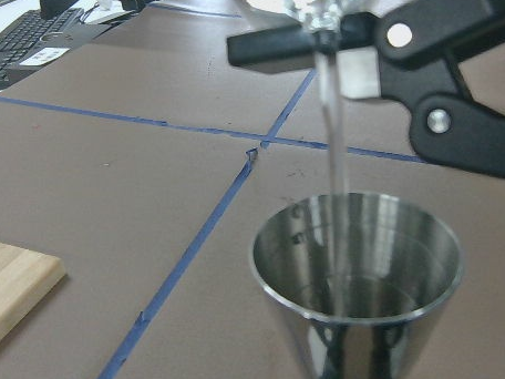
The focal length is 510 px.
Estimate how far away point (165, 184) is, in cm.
51.9
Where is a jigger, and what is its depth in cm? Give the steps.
Pixel: (354, 355)
Edge pixels: (268, 296), (449, 296)
Span in pixels = 449 - 268 = 181 px
Actual span: about 5.5 cm
Depth = focal length * actual span / span in pixels = 510 * 5.5 / 181 = 15.5 cm
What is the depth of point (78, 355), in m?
0.353
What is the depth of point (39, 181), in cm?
52.8
